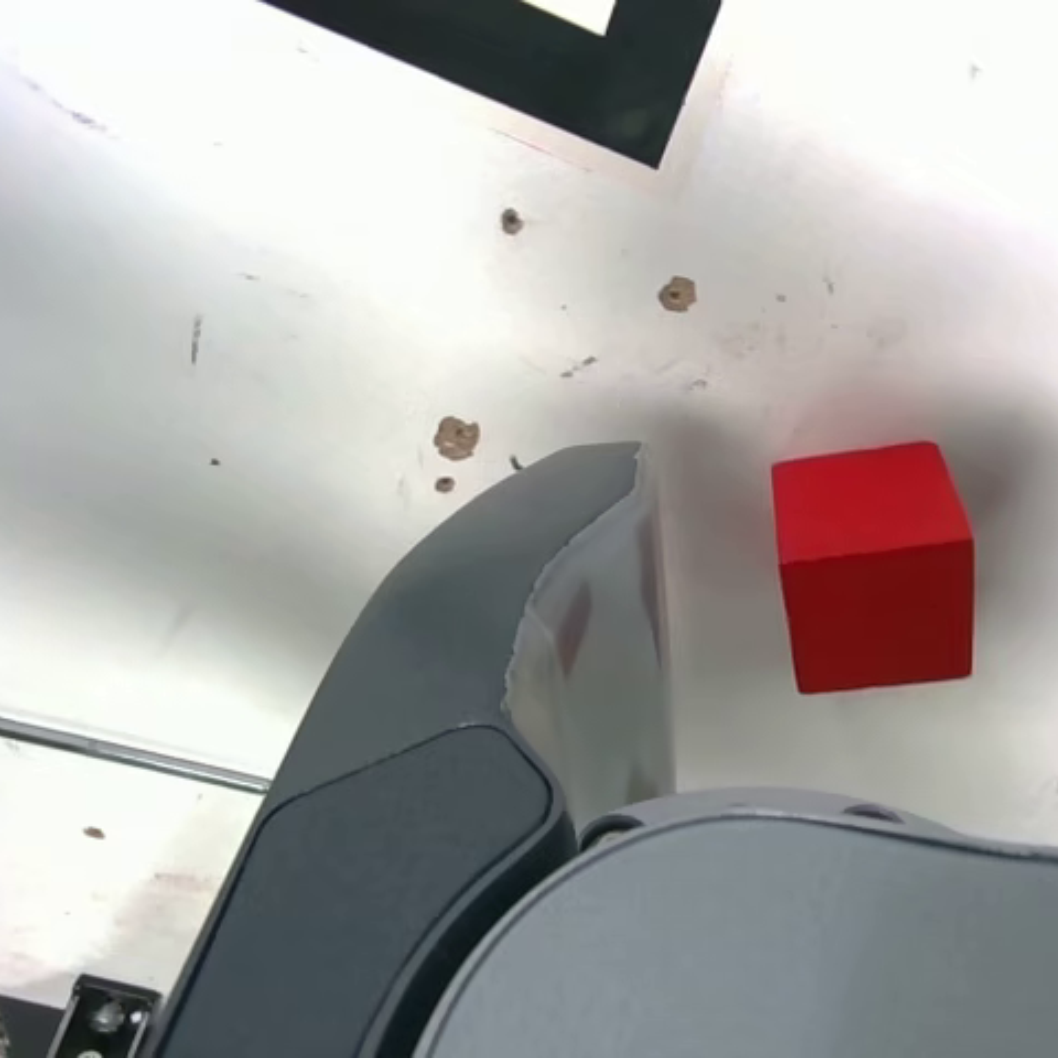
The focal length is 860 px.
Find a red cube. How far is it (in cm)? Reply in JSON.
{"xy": [871, 565], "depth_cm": 17.5}
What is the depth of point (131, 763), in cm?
29.1
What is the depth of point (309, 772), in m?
0.075
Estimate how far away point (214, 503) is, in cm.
22.7
